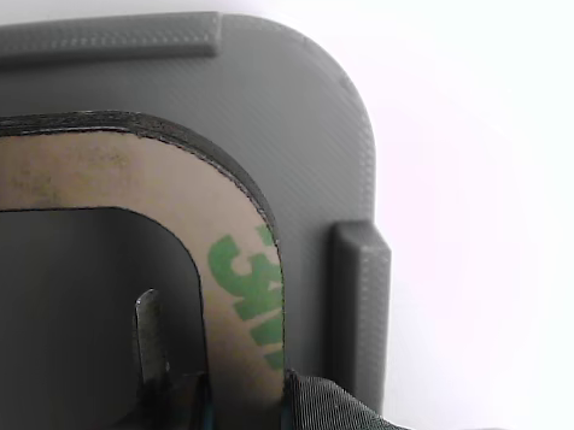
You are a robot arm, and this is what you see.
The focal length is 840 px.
depth at pixel (390,65): 22 centimeters.
the holder located at (293,113) distance from pixel (298,160): 1 centimeter.
the holder located at (293,113) depth (from camera): 17 centimeters.
pixel (455,242) distance from viewpoint: 23 centimeters.
camera depth of pixel (327,192): 17 centimeters.
depth to pixel (298,160): 17 centimeters.
real distance pixel (390,65) to pixel (455,242): 5 centimeters.
distance from camera to pixel (455,320): 24 centimeters.
